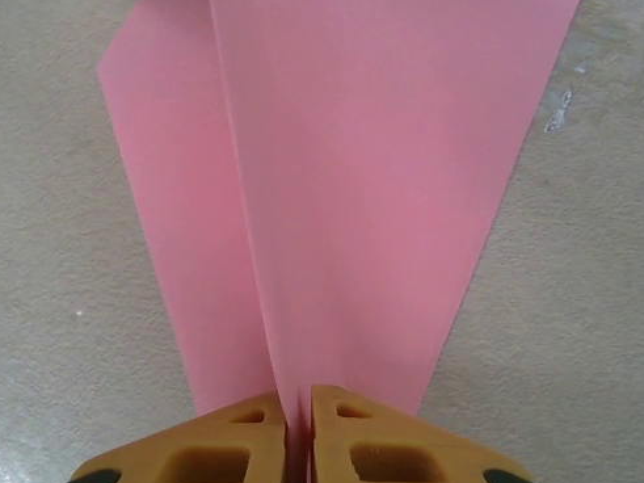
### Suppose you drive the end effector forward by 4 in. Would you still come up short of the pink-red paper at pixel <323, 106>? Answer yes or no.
No

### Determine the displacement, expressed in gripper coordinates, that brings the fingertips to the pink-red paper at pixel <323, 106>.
Right 0.2 in; up 1.7 in; forward 2.0 in

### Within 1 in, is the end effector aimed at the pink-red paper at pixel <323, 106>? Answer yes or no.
No

